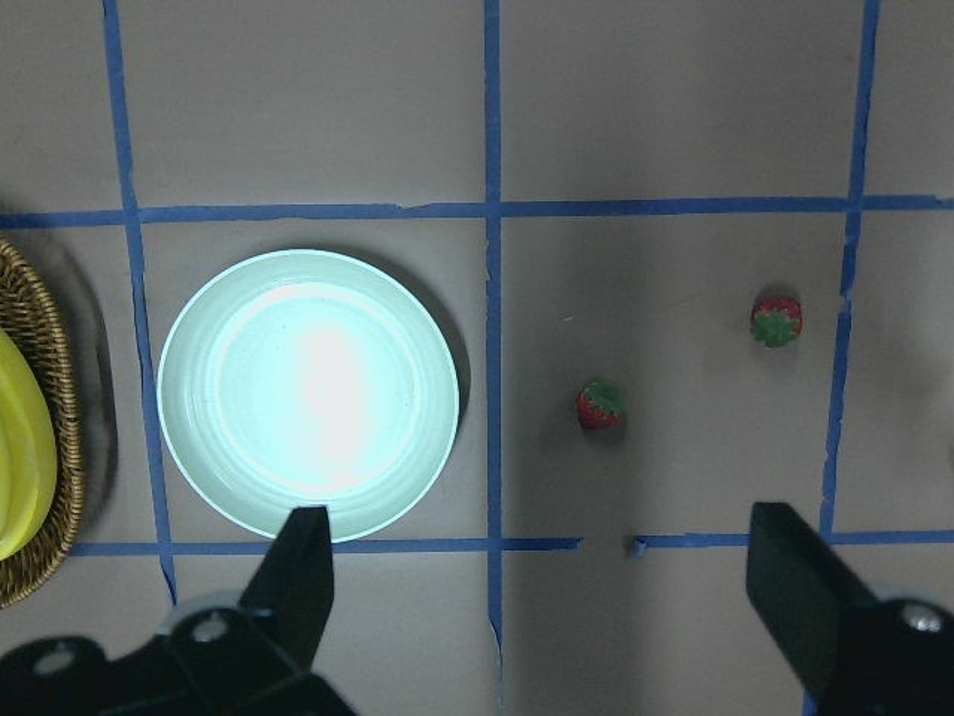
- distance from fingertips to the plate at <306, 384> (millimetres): 342
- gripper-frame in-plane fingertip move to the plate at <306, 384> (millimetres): 142 to the left / 45 down
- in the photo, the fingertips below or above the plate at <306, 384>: below
